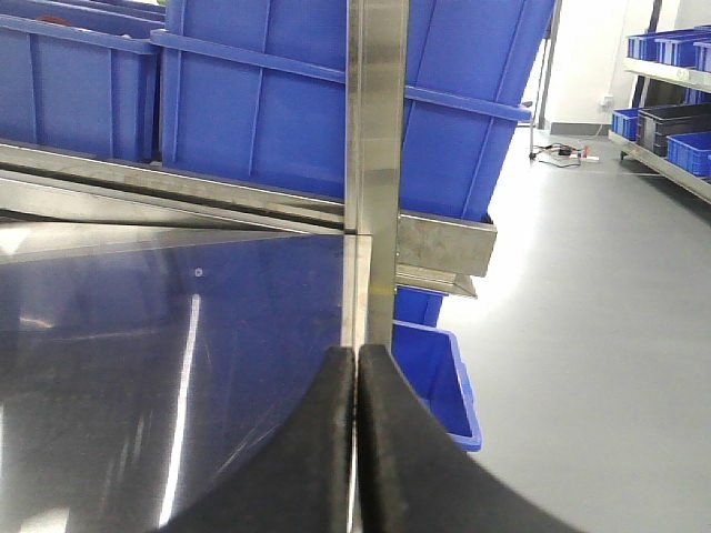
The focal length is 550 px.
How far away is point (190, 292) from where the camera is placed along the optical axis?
20.20 inches

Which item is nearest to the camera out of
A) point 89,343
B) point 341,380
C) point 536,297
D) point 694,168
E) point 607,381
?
point 341,380

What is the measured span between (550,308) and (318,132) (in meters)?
1.68

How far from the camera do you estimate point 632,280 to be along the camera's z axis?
7.808 feet

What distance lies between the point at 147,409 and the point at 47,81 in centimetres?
52.6

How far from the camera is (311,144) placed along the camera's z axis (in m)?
0.72

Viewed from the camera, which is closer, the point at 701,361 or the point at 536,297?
the point at 701,361

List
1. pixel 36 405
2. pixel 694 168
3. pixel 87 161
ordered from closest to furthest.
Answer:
pixel 36 405 < pixel 87 161 < pixel 694 168

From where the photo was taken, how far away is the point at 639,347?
74.68 inches

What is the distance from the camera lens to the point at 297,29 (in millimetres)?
666

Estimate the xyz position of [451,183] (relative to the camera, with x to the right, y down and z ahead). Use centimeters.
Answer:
(12.7, -8.6, 72.3)

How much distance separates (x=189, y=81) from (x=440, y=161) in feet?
1.09

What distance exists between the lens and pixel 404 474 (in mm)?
70

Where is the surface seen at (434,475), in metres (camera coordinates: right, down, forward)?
(0.010, 0.029, 0.070)

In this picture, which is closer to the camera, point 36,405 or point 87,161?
point 36,405

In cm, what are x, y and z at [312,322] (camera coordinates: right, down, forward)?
(-3.6, 6.3, 46.8)

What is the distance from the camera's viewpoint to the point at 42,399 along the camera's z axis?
365mm

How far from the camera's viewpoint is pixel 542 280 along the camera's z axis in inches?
92.73

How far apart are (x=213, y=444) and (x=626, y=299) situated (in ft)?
7.29

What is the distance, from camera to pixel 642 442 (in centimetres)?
146.8

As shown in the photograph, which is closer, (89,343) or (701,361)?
(89,343)

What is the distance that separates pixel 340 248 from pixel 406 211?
13.9cm

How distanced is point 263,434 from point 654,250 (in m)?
2.77
